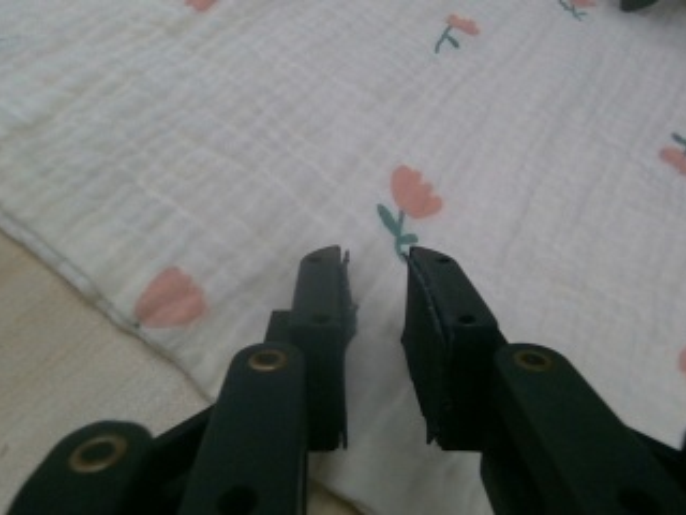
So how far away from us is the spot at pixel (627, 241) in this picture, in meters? about 0.152 meters
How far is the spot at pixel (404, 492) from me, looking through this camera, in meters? about 0.096 meters
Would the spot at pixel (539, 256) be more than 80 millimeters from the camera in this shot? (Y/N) Y
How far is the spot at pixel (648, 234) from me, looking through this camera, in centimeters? about 15.5 centimeters
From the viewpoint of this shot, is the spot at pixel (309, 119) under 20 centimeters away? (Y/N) Y
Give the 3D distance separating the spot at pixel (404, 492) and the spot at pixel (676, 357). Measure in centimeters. about 9.2 centimeters
